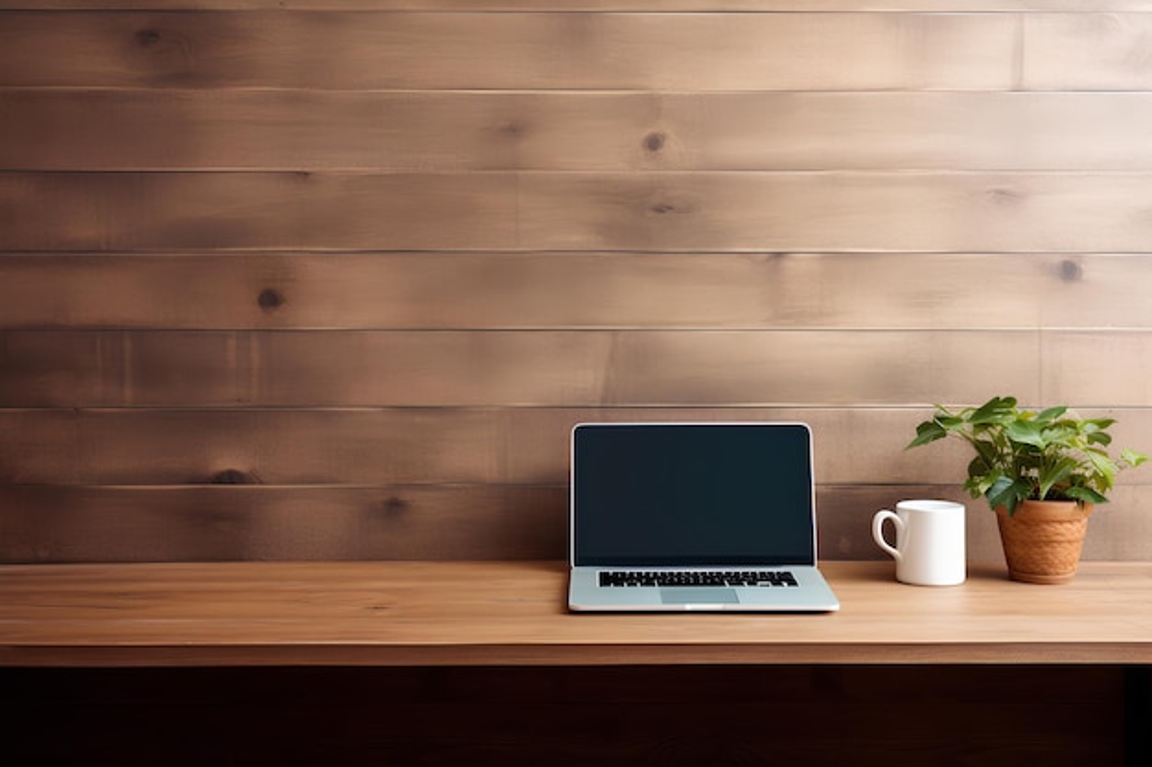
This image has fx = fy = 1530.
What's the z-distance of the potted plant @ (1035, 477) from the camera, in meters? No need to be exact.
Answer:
Roughly 2.0 metres from the viewpoint.
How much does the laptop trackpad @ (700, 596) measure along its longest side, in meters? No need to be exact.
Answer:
Around 0.1 metres, longest side.
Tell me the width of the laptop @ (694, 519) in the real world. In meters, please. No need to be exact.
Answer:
0.3 metres or so.
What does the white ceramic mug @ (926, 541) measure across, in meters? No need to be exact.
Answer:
About 0.1 metres across.
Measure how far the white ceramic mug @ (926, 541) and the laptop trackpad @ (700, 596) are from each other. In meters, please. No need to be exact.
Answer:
Roughly 0.3 metres in a straight line.
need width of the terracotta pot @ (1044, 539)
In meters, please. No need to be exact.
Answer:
Close to 0.1 metres.
